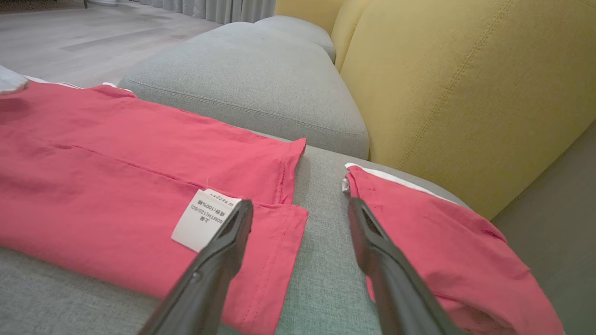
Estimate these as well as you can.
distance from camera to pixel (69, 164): 0.17 m
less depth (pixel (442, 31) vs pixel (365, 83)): Pixel (442, 31)
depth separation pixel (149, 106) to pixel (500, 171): 0.17 m
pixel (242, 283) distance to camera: 0.13 m
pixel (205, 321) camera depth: 0.06 m
